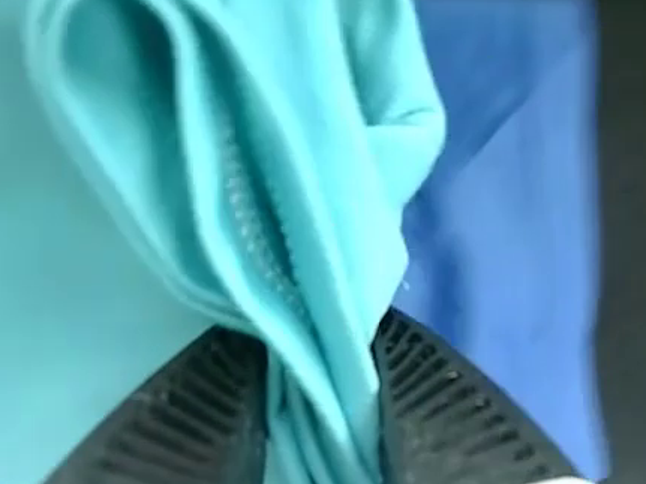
**checking depth order, pixel (83, 462) or pixel (598, 3) nearer the camera?**
Pixel (83, 462).

**Tell me whether pixel (639, 90) is closer to the camera than pixel (481, 399). Reply YES or NO.**
NO.

**How far is pixel (402, 376) from me, looking through this camera, in cm? Round it.**
11 cm.

**Work out how far pixel (402, 376) is from pixel (598, 3). (Unit: cm) Round it.**
18 cm.

**what is distance of pixel (215, 366) to the camera
(Unit: cm) Round it.**
11 cm.

**Looking at this photo, what's the depth of pixel (630, 107), in cm? Round it.**
22 cm.

